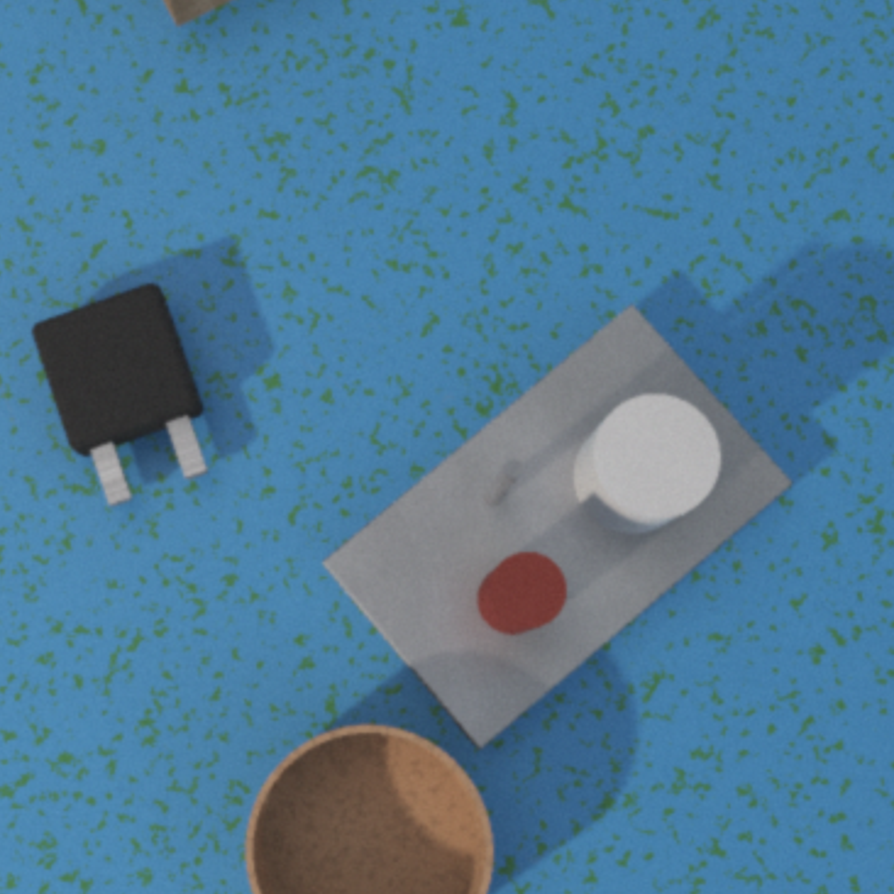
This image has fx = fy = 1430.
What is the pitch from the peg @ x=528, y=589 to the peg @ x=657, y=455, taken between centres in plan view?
0.046 metres

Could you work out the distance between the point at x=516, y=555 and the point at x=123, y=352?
0.122 metres

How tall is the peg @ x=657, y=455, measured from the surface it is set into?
0.034 metres

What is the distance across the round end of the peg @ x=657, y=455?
0.031 metres

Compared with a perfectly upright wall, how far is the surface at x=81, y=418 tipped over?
88°

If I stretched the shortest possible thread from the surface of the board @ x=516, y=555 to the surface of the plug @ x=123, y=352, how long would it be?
0.040 metres

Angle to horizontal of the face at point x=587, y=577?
0°

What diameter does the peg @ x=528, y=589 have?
0.019 metres

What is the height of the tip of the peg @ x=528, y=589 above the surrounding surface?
0.038 metres

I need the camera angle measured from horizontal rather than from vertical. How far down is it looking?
80°

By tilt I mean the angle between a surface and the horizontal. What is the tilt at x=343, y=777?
0°

